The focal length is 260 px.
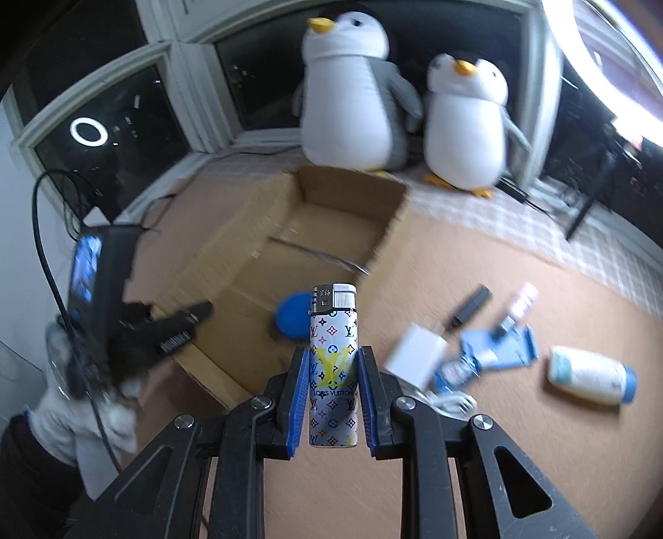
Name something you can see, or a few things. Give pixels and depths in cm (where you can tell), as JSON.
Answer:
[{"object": "black tube", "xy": [470, 307], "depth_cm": 21.4}, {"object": "white lotion bottle", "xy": [591, 375]}, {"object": "box", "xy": [315, 241], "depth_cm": 29.9}, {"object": "white cable", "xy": [452, 402]}, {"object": "white charger", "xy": [417, 353], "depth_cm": 19.1}, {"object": "blue tin", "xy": [292, 317], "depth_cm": 22.9}]

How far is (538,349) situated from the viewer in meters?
0.187

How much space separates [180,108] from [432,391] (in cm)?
76.6

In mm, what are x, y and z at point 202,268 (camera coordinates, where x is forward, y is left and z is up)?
(248, 139, 21)

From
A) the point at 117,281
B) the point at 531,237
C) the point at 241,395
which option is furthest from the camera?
the point at 531,237

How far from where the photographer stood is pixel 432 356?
188mm

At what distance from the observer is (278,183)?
30.3 centimetres

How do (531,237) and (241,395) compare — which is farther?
(531,237)

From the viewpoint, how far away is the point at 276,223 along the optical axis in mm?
320

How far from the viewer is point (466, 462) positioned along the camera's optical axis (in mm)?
55

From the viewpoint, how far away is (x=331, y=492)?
0.510 ft

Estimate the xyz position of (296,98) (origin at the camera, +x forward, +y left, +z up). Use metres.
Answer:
(0.351, 0.062, 0.328)

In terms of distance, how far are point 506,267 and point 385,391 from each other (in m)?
0.250

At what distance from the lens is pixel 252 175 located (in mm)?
447

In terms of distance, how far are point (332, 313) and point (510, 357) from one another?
7.33 inches

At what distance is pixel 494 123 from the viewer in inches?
9.03

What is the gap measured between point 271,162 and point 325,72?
237 mm

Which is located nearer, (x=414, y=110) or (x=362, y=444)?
(x=362, y=444)
